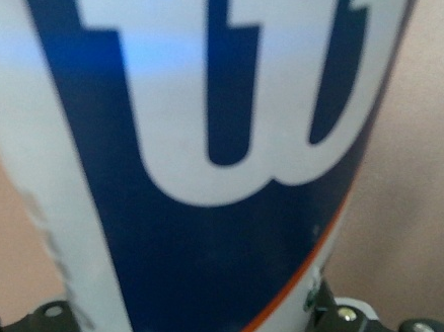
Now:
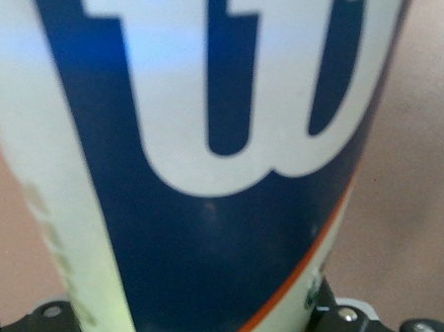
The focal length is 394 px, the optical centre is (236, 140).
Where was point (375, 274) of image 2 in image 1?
[365, 267]
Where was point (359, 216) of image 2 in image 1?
[349, 207]
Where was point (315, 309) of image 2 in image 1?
on the gripper
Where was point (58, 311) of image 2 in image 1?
on the gripper
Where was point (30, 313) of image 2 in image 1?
on the gripper
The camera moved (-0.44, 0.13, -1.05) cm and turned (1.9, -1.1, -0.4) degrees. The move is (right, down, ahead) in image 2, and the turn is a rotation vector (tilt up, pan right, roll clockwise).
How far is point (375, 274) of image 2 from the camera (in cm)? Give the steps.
Same point in image 1: (365, 267)
Lens distortion: small
Corrected for the turn = (365, 267) rotated by (-1.9, 1.1, 0.4) degrees = (374, 283)
Parallax in y = 283 - 274 = 9 px, too small to triangulate
Estimated depth ≈ 22.4 cm
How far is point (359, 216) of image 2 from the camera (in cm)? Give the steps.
Same point in image 1: (349, 207)
Lens distortion: small
Corrected for the turn = (349, 207) rotated by (-1.9, 1.1, 0.4) degrees = (357, 222)
Parallax in y = 222 - 216 = 6 px, too small to triangulate
Estimated depth ≈ 25.2 cm
